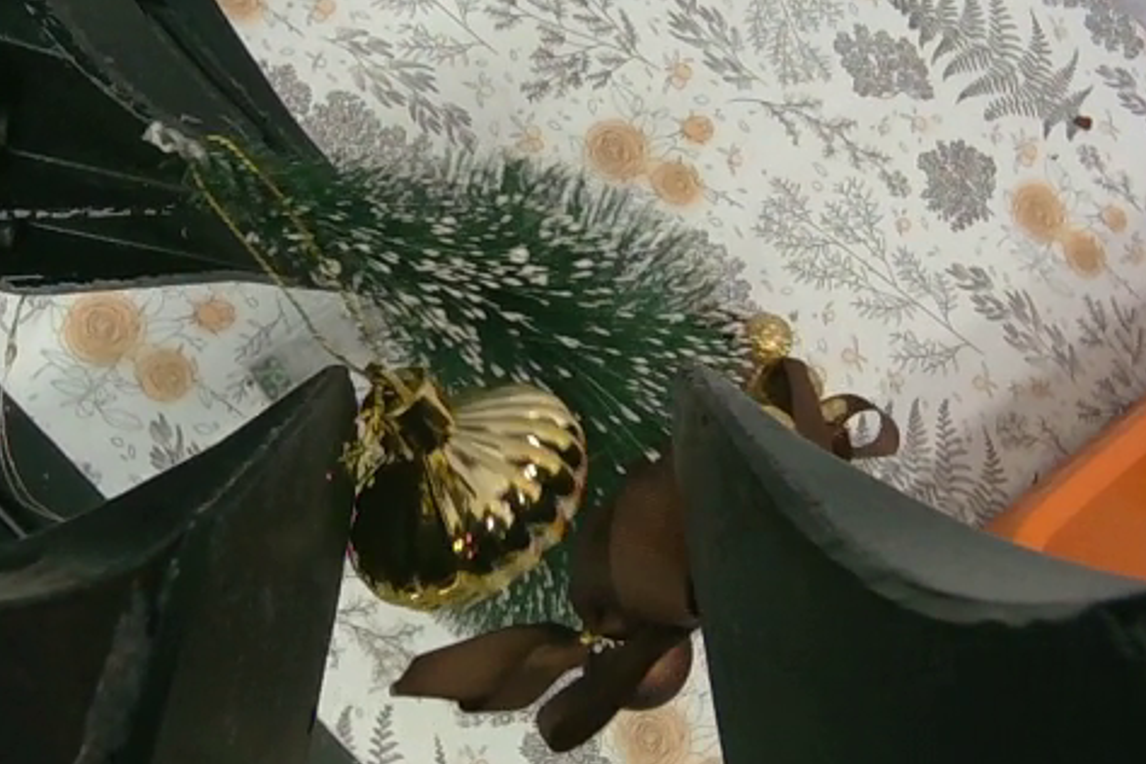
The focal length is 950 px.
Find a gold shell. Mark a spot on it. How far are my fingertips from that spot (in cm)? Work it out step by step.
Where the fingertips would meet: at (508, 395), depth ≈ 14.9 cm
Gold shell: at (470, 492), depth ≈ 14.3 cm
Ahead = object depth - fingertip depth = 14.3 - 14.9 = -0.6 cm
Right of the fingertips ≈ -0.6 cm
Down from the fingertips ≈ 1.4 cm
Straight-line distance = sqrt(ahead^2 + right^2 + down^2) = sqrt((-0.6)^2 + (-0.6)^2 + 1.4^2) = 1.6 cm
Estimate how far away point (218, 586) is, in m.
0.084
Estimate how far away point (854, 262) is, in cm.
58.4
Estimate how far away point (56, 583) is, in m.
0.066
